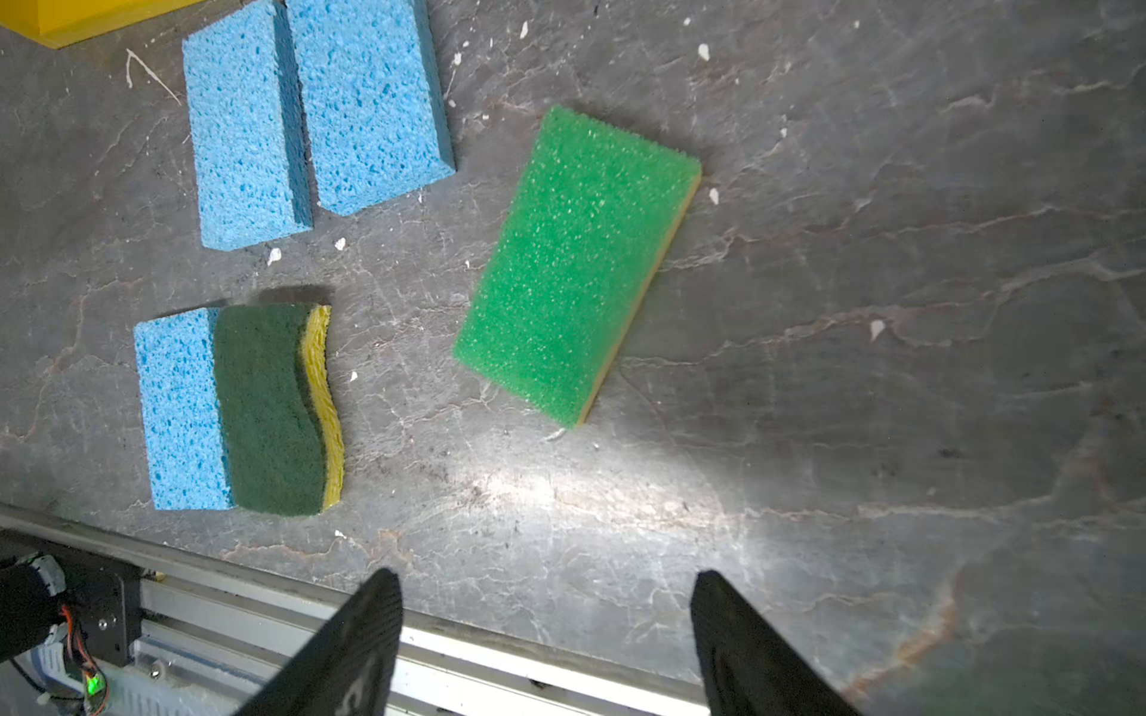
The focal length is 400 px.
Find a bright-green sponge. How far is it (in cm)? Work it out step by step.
Position in the image: (576, 260)
Opposite edges: (500, 234), (643, 299)
Apparent span = sqrt((643 - 500)**2 + (299 - 234)**2) = 157 px
Physical span ~ 6.8 cm
Distance = focal length * physical span / apparent span = 400 * 6.8 / 157 = 17.3 cm
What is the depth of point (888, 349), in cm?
15.4
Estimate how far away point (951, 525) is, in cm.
15.0
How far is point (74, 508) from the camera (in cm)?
33.3
